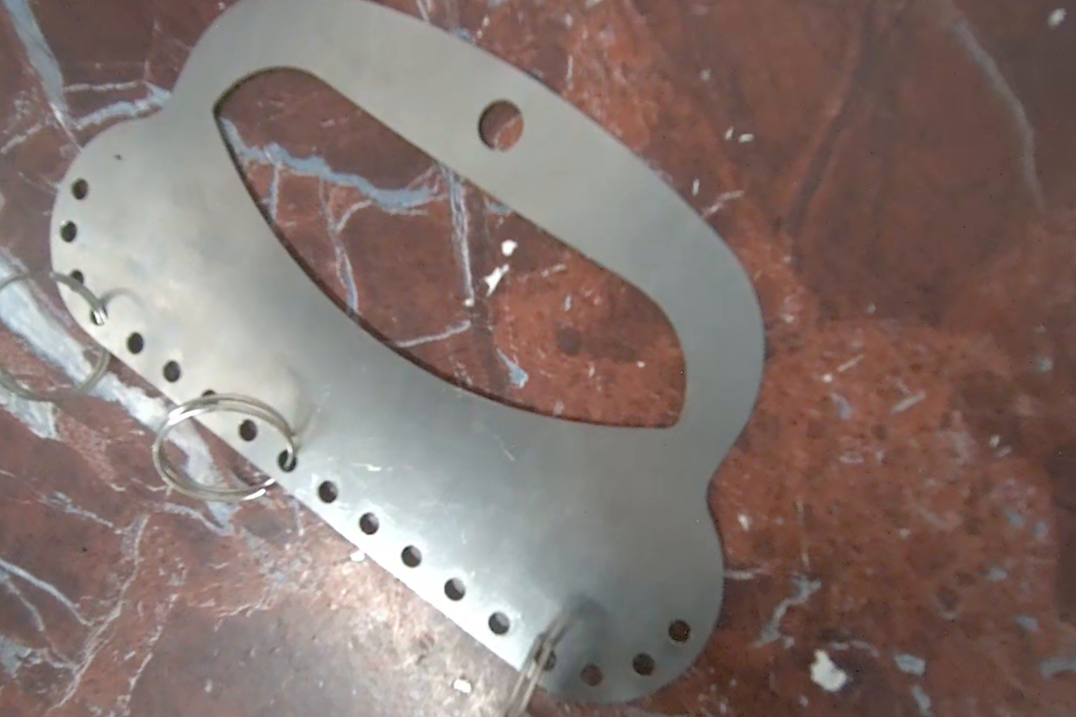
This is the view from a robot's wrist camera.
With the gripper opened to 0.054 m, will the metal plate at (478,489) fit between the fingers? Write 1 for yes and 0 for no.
0

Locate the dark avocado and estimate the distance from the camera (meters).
The camera can't see the dark avocado from here.

